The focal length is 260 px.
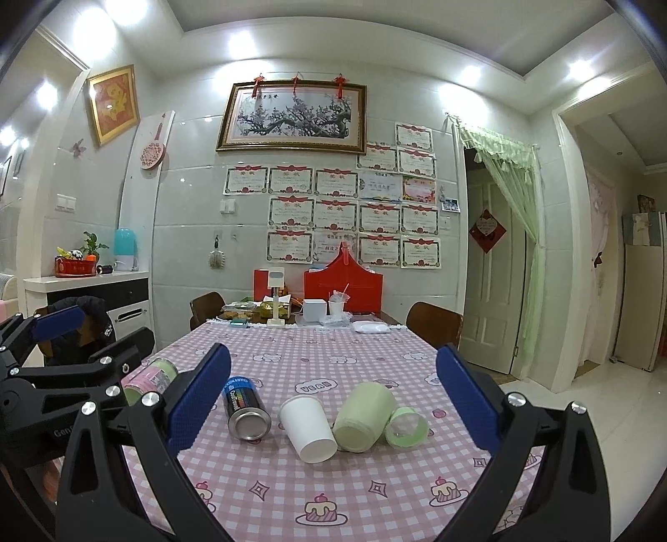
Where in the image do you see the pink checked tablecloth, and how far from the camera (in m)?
(333, 492), 0.225 m

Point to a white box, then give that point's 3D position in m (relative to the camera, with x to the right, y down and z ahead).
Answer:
(313, 309), at (-0.082, 0.162, 1.116)

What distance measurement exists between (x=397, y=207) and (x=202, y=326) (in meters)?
1.276

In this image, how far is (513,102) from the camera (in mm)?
1518

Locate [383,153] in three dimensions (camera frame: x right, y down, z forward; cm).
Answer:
(33.1, -77.1, 152.0)

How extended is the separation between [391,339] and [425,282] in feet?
2.721

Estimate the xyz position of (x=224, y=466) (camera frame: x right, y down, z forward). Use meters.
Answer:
(-0.143, 0.256, 0.246)

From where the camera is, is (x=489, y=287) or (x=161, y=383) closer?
(x=161, y=383)

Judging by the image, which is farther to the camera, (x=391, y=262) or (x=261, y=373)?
(x=391, y=262)

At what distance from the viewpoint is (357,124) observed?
58.28 inches

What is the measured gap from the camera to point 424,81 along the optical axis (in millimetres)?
1515

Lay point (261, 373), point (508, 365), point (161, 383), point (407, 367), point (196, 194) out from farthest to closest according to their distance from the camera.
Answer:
point (508, 365) > point (196, 194) > point (407, 367) > point (261, 373) > point (161, 383)

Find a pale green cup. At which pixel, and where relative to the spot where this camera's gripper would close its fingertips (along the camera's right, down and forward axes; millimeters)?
(364, 417), offset (42, 159, 179)

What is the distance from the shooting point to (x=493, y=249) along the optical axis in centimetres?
209.6

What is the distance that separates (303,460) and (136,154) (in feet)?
6.820

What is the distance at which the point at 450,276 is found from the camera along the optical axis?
159.8 cm

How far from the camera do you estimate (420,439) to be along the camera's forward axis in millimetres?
309

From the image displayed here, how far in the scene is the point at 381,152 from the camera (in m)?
1.518

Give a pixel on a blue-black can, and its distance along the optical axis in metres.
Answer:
(246, 407), 0.313 metres

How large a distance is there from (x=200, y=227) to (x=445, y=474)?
1649mm

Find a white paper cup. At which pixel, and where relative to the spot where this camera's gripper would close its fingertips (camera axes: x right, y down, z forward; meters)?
[307,428], offset (-0.034, 0.168, 0.164)

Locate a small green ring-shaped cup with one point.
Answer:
[406,427]

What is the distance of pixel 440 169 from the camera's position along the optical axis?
1556 millimetres
